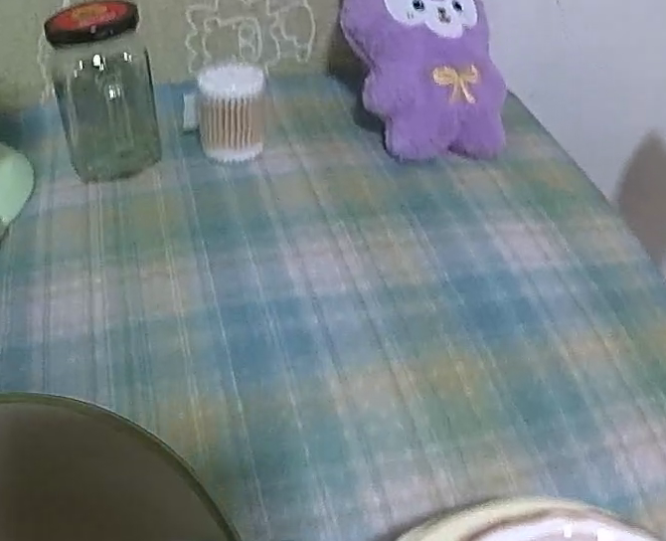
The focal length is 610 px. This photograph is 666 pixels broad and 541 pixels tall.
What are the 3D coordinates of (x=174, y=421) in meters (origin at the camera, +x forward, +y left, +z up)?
(0.326, 0.088, -0.083)

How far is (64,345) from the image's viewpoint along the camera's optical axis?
14.04 inches

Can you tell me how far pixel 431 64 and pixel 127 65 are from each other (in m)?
0.245

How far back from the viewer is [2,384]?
331 millimetres

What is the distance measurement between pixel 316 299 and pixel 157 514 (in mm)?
289

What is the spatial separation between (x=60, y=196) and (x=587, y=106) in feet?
2.095

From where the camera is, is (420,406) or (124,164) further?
(124,164)

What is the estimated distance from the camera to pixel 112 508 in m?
0.123

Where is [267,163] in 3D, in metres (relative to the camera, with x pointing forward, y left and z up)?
(0.512, 0.052, 0.091)

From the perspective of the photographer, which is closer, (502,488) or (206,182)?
(502,488)

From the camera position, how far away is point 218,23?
55.3cm

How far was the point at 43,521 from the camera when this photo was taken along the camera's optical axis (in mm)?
128

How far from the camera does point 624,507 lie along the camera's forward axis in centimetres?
31.3

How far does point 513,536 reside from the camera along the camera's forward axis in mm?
243

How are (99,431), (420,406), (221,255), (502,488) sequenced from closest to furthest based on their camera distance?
1. (99,431)
2. (502,488)
3. (420,406)
4. (221,255)

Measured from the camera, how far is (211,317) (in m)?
0.383

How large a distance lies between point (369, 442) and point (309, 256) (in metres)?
0.152

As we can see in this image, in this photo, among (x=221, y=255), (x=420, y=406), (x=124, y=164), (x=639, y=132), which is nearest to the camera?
(x=420, y=406)

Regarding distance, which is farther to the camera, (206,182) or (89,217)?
(206,182)

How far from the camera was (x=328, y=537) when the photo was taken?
286 mm

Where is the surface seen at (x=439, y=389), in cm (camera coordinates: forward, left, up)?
(36.0, -6.5, -6.9)

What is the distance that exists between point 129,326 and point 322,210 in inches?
6.93

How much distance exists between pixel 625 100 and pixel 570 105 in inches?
3.80
